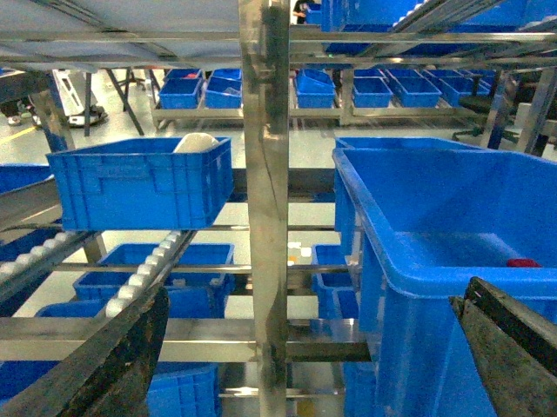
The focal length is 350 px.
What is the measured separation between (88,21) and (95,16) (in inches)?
1.09

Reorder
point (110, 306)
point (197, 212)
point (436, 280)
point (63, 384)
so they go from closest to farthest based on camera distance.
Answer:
point (63, 384) → point (436, 280) → point (110, 306) → point (197, 212)

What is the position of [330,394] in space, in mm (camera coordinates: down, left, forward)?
(546, -127, 1071)

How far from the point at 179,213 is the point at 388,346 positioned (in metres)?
0.544

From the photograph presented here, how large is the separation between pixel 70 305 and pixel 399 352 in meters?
0.885

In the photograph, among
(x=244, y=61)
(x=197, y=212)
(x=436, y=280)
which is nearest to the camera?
(x=436, y=280)

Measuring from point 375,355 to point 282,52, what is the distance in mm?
285

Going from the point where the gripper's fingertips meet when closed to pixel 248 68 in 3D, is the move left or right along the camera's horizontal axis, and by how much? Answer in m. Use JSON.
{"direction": "left", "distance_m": 0.041}

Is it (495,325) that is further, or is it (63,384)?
(495,325)

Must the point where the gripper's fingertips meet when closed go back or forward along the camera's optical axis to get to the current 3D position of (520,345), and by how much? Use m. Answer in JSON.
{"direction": "back", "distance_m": 0.021}

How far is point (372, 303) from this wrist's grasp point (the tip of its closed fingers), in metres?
0.272

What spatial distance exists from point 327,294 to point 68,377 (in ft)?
3.342

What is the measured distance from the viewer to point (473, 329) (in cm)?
9.7

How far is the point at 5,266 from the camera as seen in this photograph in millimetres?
583

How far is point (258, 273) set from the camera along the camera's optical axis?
14.47 inches

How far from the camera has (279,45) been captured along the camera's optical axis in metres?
0.277

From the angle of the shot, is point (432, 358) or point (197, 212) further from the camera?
point (197, 212)

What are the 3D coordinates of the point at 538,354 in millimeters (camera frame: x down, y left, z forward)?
(29, -53, 74)

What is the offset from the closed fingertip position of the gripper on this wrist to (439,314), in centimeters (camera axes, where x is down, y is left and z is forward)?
(4.6, -9.5, 14.3)

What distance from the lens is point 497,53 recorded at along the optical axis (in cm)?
69.1

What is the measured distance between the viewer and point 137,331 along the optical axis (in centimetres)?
8.0

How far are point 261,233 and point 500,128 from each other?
0.984 metres

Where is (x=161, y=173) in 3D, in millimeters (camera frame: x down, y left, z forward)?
(-86, 250, 691)

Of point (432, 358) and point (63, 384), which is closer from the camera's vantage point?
point (63, 384)

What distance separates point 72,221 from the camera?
71.1cm

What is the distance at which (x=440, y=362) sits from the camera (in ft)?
0.839

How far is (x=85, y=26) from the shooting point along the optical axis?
43.5 cm
